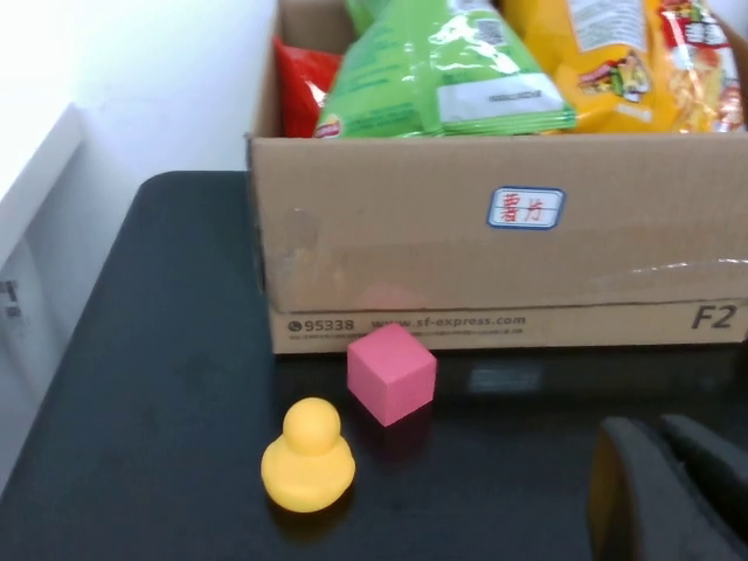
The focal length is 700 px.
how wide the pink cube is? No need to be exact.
5 centimeters.
